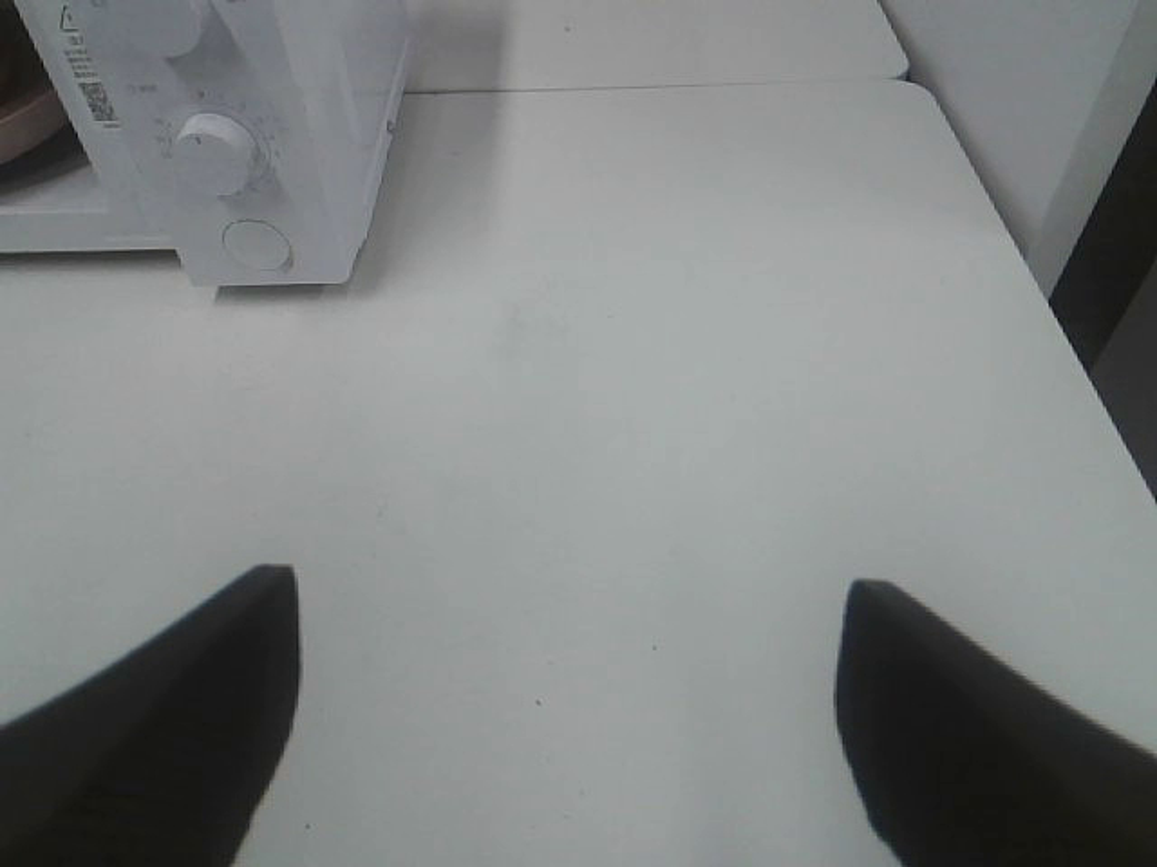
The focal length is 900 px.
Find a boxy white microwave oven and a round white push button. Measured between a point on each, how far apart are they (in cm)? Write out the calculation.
Boxy white microwave oven: pixel (214, 130), depth ≈ 44.0 cm
Round white push button: pixel (250, 242), depth ≈ 50.4 cm
Offset across the image ≈ 4.3 cm
Depth offset = 50.4 - 44.0 = 6.4 cm
Straight-line distance = sqrt(offset across the image^2 + depth offset^2) = sqrt(4.3^2 + 6.4^2) = 7.7 cm
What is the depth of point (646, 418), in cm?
46.6
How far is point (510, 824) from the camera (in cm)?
33.4
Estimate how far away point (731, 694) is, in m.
0.36
